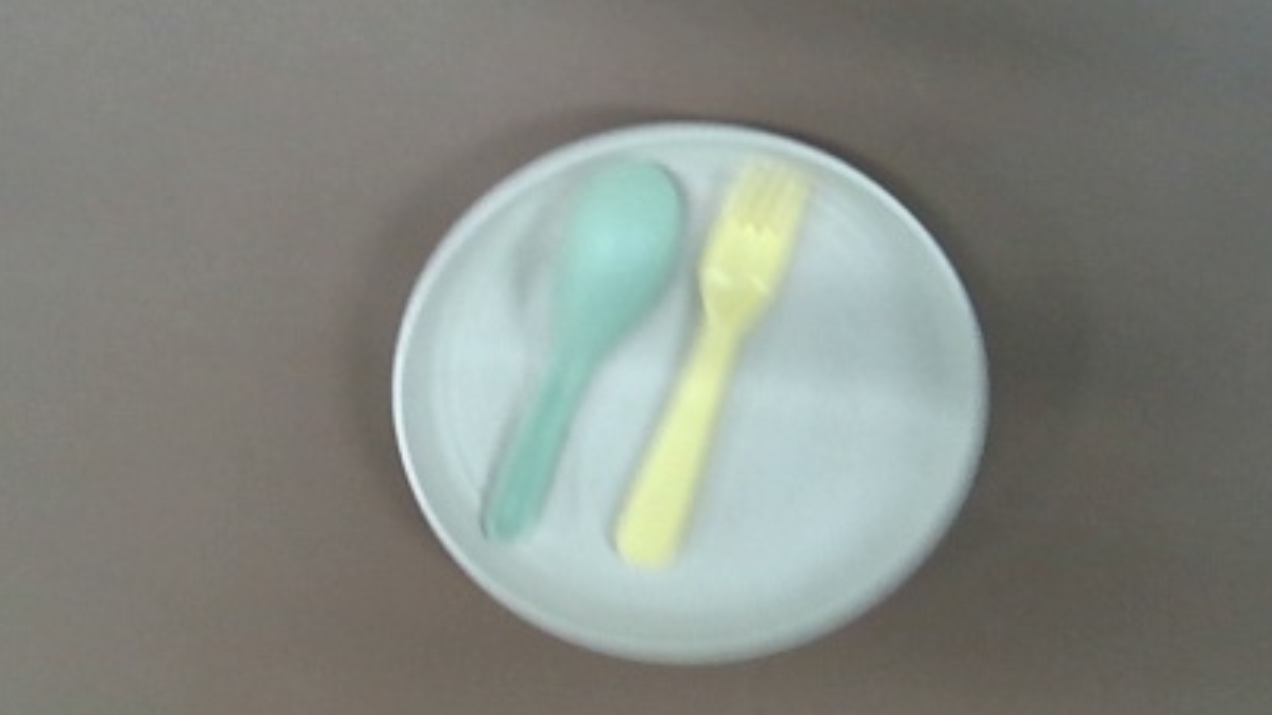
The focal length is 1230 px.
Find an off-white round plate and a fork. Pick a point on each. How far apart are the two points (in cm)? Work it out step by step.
Off-white round plate: at (840, 472), depth ~ 45.2 cm
Fork: at (751, 245), depth ~ 41.4 cm
Offset across the image ~ 8.8 cm
Depth offset = 45.2 - 41.4 = 3.8 cm
Straight-line distance = sqrt(offset across the image**2 + depth offset**2) = sqrt(8.8**2 + 3.8**2) = 9.6 cm
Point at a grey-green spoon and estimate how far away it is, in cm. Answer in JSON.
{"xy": [624, 229], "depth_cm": 39.8}
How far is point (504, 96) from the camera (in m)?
0.403
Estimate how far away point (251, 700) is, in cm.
50.3
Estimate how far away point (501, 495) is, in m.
0.453
